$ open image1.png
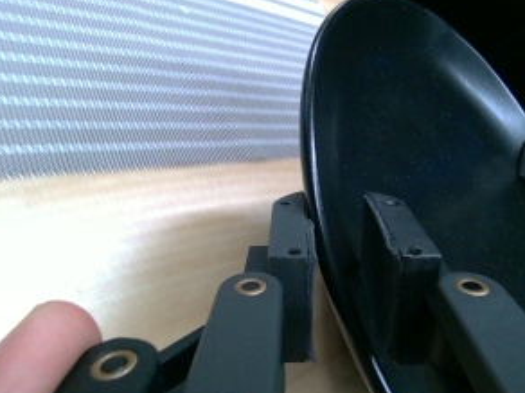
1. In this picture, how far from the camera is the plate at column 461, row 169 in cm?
Maybe 19.2 centimetres.
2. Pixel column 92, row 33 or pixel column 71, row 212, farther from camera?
pixel column 92, row 33
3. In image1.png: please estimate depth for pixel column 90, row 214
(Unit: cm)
Its depth is about 17.4 centimetres.
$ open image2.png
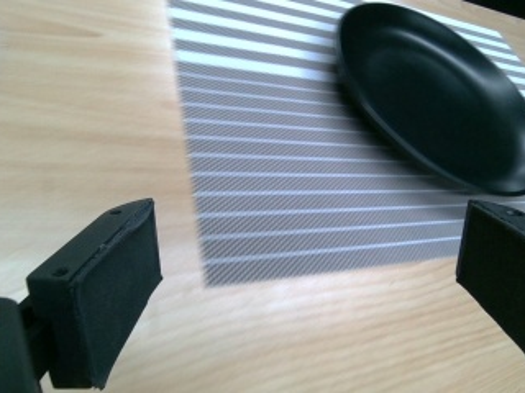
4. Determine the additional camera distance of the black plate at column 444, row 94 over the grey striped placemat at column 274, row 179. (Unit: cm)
I'd say 10.6 centimetres.
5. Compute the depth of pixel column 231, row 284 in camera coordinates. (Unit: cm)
I'd say 17.6 centimetres.
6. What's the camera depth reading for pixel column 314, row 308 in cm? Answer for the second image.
Roughly 18.4 centimetres from the viewpoint.
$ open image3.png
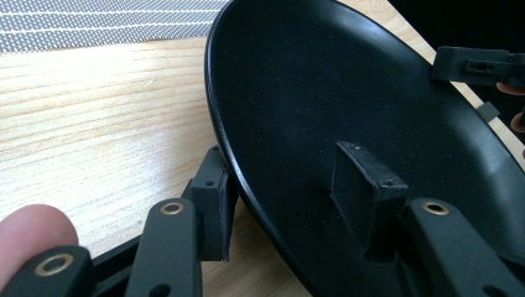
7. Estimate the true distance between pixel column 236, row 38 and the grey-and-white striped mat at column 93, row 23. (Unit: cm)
~8.8 centimetres
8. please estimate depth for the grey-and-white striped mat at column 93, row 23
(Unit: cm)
Roughly 15.5 centimetres from the viewpoint.
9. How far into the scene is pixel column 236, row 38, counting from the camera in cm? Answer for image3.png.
Roughly 13.9 centimetres from the viewpoint.
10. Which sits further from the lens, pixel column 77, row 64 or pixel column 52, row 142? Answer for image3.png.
The more distant is pixel column 77, row 64.
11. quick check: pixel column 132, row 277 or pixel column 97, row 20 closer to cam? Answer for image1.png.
Pixel column 132, row 277, it seems.
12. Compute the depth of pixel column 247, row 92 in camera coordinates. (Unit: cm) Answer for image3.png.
Its depth is about 13.7 centimetres.
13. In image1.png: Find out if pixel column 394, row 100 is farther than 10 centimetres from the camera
yes
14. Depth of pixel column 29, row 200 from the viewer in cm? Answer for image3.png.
Its depth is about 10.3 centimetres.
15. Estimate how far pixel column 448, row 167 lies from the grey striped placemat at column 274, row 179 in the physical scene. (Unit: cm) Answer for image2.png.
The distance is about 14.8 centimetres.
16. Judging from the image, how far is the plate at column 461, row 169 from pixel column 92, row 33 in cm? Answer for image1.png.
Straight line: 21.1 centimetres.
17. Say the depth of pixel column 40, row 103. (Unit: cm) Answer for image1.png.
Looks like 18.7 centimetres.
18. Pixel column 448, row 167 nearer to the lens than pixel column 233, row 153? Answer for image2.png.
no
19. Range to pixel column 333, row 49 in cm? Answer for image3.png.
20.1 centimetres or so.
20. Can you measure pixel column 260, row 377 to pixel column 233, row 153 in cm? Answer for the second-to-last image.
It comes to 12.2 centimetres.
